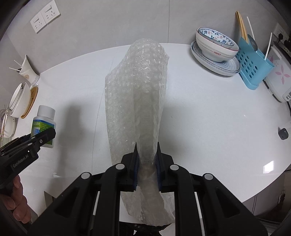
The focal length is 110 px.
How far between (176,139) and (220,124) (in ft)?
0.38

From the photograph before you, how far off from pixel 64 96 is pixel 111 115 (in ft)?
0.95

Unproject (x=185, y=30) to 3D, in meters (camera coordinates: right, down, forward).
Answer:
(0.137, -0.319, 0.297)

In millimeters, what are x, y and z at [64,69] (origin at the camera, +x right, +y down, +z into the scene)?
(-374, -223, 361)

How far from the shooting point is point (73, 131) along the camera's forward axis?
0.793 feet

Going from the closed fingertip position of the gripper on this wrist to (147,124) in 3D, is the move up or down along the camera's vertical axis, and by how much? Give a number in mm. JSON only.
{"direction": "up", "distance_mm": 31}

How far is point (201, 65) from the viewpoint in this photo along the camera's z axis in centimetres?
30.5

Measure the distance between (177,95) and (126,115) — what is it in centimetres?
17.1

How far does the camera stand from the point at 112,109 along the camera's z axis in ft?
0.45

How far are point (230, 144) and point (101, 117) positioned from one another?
0.31 metres

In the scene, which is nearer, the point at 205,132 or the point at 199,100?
the point at 205,132

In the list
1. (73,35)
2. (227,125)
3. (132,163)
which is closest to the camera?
(132,163)

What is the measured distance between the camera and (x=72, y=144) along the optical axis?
22.8 cm

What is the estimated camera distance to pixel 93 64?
34.0cm

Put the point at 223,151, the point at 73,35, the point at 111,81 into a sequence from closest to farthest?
the point at 111,81
the point at 223,151
the point at 73,35

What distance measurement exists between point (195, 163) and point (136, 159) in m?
0.16

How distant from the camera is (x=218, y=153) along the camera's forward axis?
20.2 cm

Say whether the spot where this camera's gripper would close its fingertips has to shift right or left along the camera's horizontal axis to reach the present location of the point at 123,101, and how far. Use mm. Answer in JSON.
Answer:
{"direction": "left", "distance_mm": 31}

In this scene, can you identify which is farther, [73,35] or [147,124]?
[73,35]

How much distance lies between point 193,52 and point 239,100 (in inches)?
8.10

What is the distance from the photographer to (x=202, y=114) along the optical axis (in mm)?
239

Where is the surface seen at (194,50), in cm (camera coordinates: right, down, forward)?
(14.7, -21.5, 28.1)

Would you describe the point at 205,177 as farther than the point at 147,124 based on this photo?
No

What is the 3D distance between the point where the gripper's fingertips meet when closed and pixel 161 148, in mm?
94

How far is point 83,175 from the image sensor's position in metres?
0.06

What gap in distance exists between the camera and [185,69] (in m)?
0.30

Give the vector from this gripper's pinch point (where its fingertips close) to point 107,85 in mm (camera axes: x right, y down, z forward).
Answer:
(-57, -83, 16)
